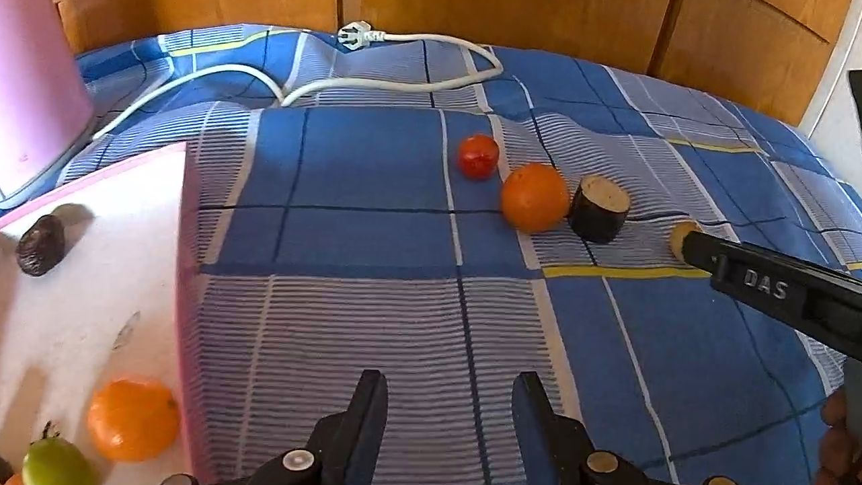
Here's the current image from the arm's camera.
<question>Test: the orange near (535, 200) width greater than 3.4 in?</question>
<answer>Nope.</answer>
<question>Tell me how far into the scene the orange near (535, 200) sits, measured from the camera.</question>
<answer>Roughly 0.214 m from the viewpoint.</answer>
